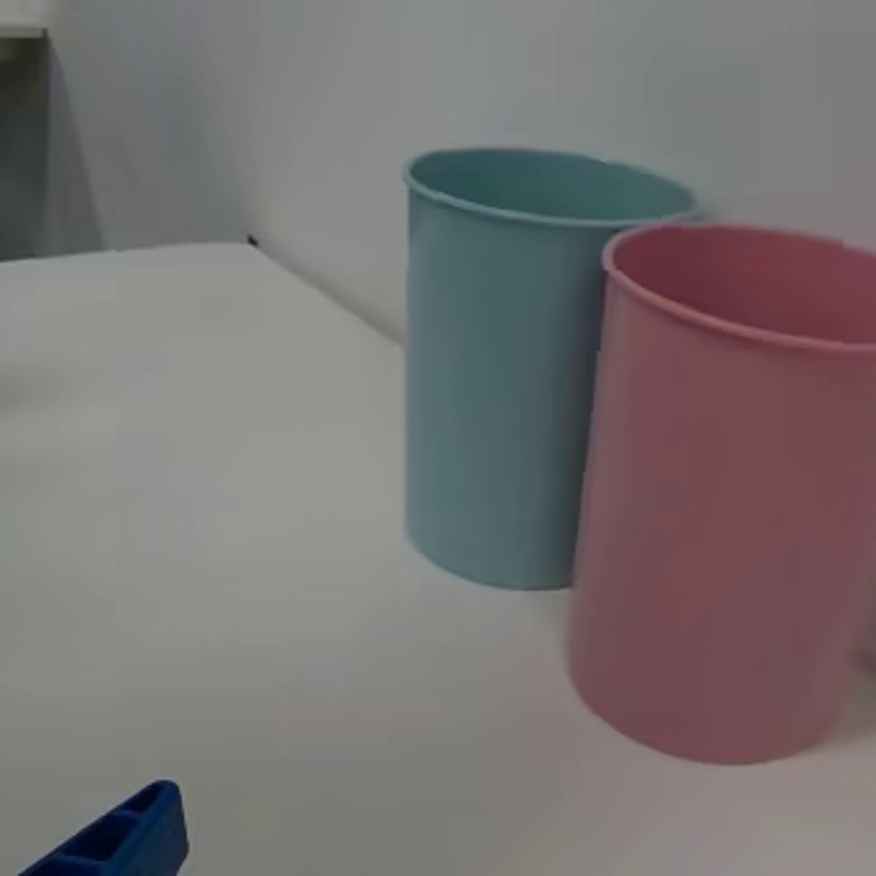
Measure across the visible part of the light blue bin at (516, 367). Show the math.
Actual size: about 26.4 cm
Edge pixels: (546, 589), (552, 153)
Size in pixels = sqrt((552 - 546)^2 + (589 - 153)^2) = 436 px
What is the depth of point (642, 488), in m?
0.432
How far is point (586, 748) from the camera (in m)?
0.485
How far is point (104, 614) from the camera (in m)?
0.530
